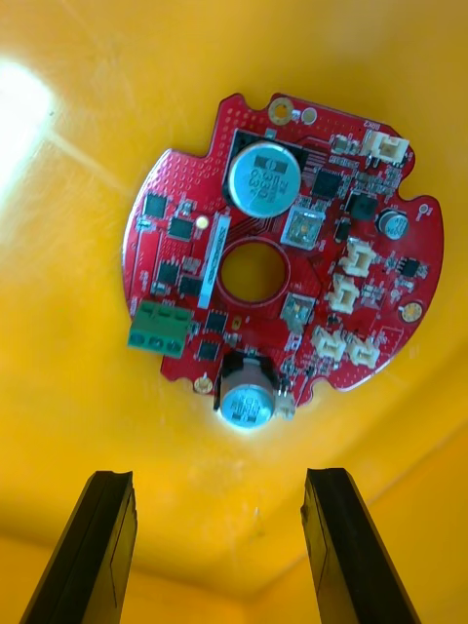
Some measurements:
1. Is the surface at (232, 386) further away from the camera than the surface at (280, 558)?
No.
